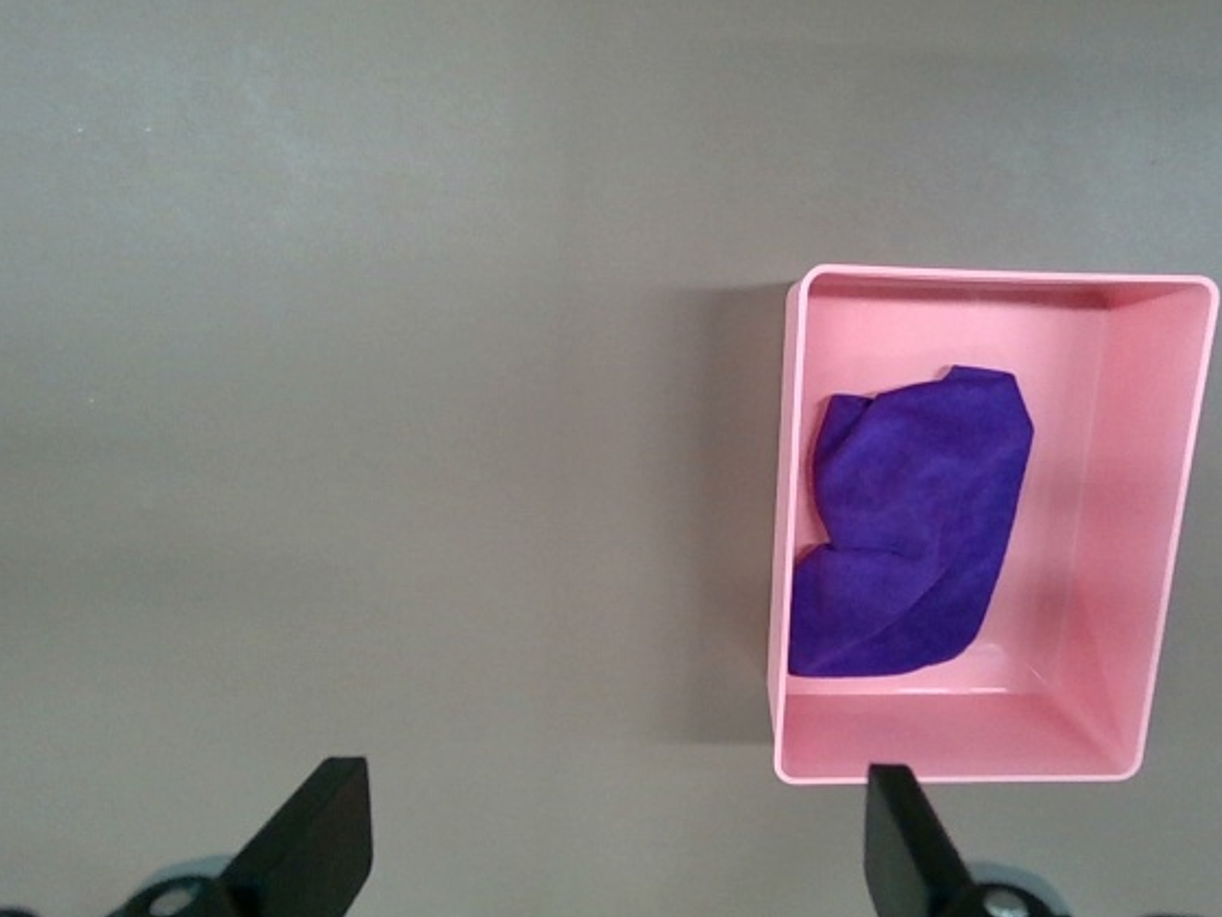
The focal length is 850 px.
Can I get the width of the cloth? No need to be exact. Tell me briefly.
Around 5 inches across.
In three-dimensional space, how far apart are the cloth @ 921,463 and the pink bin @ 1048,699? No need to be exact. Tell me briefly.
The distance is about 9 inches.
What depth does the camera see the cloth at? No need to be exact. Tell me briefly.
Maybe 22 inches.
